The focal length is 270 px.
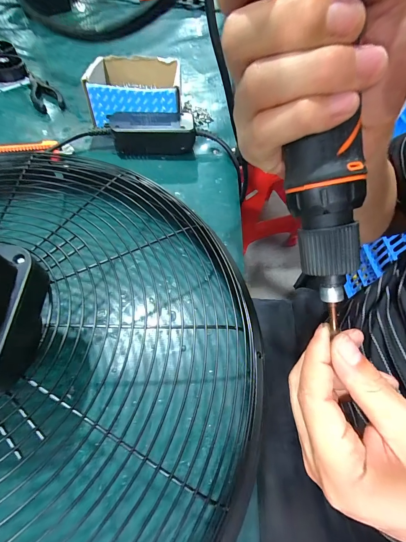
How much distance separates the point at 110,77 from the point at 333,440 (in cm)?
56.0

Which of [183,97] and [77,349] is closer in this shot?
[77,349]

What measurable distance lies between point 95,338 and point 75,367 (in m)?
0.030

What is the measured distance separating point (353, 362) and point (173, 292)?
7.24 inches

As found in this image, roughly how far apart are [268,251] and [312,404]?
3.763 ft

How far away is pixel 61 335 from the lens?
0.258 m

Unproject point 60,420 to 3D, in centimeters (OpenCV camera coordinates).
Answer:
(-11.7, 12.2, 21.8)

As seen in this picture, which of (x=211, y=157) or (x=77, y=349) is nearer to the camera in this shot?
(x=77, y=349)

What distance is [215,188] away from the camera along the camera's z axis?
37.2 cm

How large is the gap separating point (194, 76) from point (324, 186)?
1.891 feet

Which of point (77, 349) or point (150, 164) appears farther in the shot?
point (150, 164)

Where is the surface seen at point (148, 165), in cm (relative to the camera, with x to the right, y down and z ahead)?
(-7.9, -15.3, 38.7)

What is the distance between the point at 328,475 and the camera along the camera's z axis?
0.458 ft

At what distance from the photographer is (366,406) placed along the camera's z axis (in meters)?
0.150

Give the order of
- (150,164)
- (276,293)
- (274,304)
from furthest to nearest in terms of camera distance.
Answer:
(276,293) > (274,304) > (150,164)

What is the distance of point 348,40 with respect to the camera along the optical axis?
0.350 ft

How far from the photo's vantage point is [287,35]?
108 mm

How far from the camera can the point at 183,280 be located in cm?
29.9

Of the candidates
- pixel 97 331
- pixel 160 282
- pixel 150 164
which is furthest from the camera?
pixel 150 164

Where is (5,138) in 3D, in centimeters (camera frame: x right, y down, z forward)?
(-30.8, -20.6, 41.5)

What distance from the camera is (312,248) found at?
0.488 ft

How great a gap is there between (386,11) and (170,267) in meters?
0.248

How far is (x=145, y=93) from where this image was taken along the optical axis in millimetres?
372
